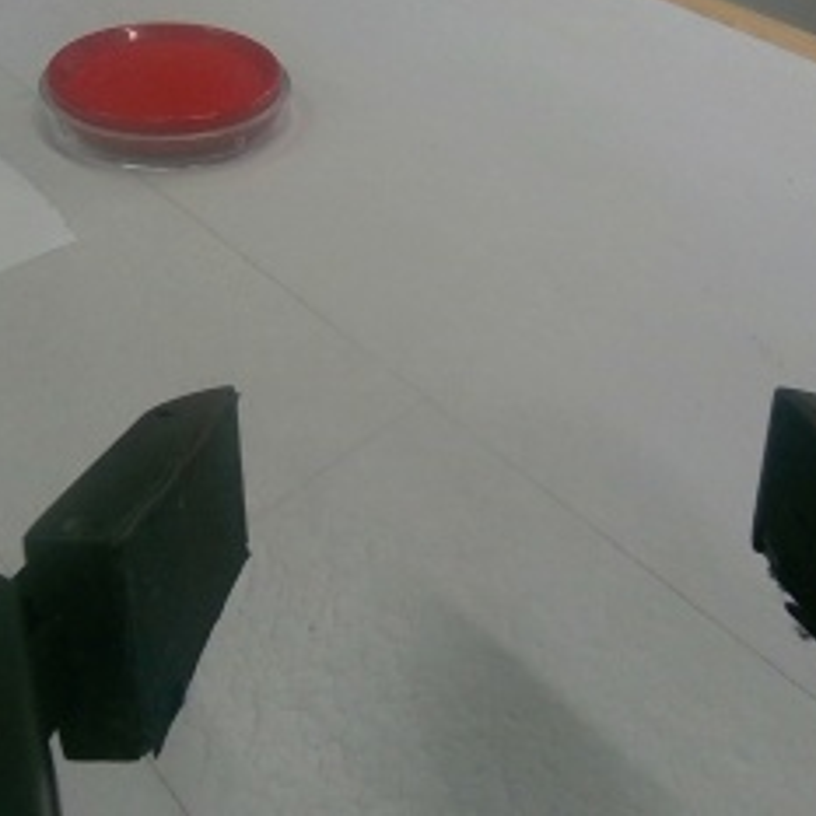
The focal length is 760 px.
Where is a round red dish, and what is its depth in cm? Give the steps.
Position in the image: (162, 89)
Edges: (43, 92), (281, 92)
Size in the image = 281 − 43 = 238 px
Real size ≈ 7.4 cm
Depth = focal length × real size ÷ size in the image = 760 × 7.4 ÷ 238 = 23.6 cm
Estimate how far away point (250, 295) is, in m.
0.201
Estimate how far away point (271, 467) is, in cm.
16.4
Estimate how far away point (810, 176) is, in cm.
27.9
